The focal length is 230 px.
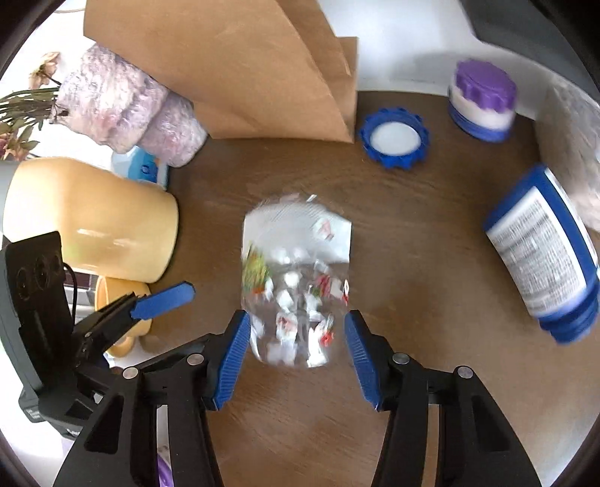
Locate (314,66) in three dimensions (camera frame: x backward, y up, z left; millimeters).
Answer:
(-115, 124, -11)

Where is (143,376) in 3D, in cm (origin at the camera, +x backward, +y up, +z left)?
(-6.0, -4.4, 5.5)

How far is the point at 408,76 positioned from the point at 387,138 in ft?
0.25

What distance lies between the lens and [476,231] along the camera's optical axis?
117 millimetres

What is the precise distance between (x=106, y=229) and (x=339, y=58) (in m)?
0.28

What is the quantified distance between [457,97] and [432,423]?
23.6 centimetres

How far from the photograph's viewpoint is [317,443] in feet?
0.45

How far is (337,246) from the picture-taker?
0.410 feet

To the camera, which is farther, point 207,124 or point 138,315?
point 207,124

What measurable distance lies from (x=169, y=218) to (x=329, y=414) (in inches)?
10.93

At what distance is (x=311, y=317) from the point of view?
0.389ft

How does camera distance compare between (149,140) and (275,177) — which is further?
(149,140)

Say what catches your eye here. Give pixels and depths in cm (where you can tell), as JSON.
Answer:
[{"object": "brown paper bag", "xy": [240, 67], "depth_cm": 12.1}, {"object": "brown wooden table", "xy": [413, 262], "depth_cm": 13.5}, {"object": "purple-capped jar", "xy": [482, 101]}, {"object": "blue-capped bottle", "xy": [544, 255]}, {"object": "clear plastic cup", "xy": [296, 285]}, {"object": "blue lid", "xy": [394, 139], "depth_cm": 14.9}]

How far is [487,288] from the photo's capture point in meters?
0.11

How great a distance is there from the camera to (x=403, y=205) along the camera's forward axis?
0.14 meters

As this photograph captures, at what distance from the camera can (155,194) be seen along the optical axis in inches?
10.10

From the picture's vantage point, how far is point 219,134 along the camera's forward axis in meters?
0.25
